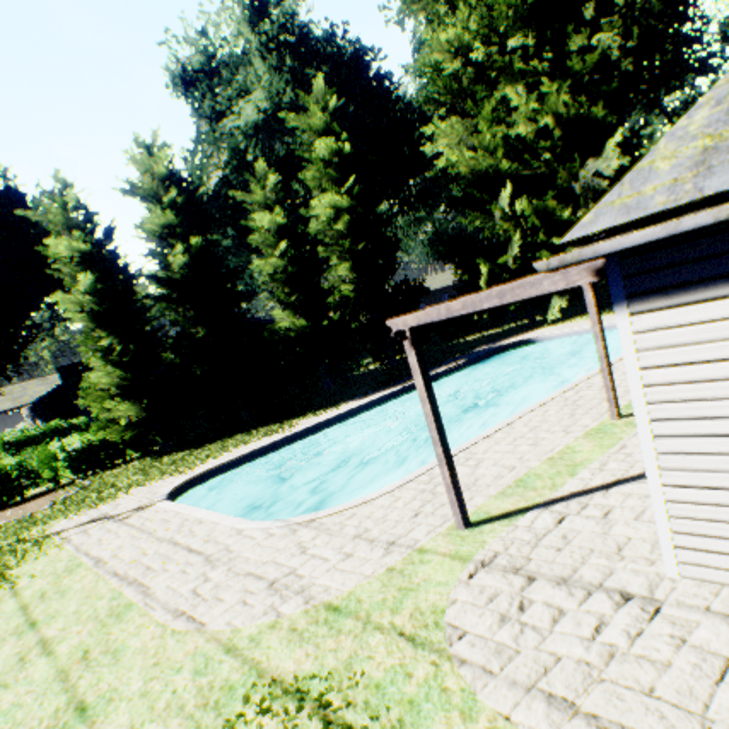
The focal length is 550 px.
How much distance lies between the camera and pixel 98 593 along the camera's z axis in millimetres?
9822

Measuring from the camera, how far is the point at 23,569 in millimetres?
13047

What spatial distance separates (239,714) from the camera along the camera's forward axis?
16.6 ft

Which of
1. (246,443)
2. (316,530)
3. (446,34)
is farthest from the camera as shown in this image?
(446,34)

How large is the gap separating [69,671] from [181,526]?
5379 millimetres

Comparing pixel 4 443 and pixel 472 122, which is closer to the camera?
pixel 472 122

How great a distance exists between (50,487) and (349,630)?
77.9ft

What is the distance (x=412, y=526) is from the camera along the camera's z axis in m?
8.39

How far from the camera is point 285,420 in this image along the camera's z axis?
23.7 m

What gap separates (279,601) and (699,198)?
6.61 m

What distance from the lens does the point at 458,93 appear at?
3277 centimetres

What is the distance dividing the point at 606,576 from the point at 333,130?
103ft

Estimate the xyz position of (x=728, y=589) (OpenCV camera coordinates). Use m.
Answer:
(3.40, 2.10, 4.61)

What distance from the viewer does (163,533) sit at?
1241cm

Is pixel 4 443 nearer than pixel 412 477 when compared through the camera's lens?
No

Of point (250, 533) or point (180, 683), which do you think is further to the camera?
point (250, 533)

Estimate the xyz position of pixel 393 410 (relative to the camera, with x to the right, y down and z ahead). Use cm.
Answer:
(132, 212, 2355)

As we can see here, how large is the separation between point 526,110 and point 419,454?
1923 centimetres

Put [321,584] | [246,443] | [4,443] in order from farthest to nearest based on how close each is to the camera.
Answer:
[4,443] > [246,443] > [321,584]

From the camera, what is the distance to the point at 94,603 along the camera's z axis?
937 cm

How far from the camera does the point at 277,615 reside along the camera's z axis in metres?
6.87

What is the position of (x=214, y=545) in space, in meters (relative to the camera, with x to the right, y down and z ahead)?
(-2.88, 3.55, 10.47)

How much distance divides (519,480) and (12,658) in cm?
832
